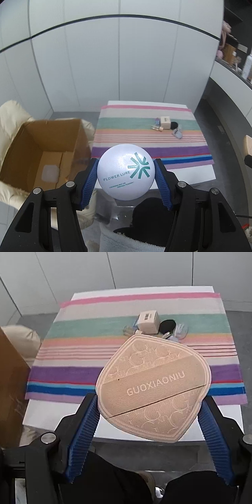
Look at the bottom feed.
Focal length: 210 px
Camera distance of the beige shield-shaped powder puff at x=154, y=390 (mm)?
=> 114 millimeters
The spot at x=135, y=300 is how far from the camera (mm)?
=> 672 millimeters
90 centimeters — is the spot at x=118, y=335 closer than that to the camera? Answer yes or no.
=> yes
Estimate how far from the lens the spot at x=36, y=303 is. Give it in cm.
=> 139 centimeters
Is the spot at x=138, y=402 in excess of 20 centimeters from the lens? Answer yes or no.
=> no
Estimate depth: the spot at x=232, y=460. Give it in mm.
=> 66 millimeters
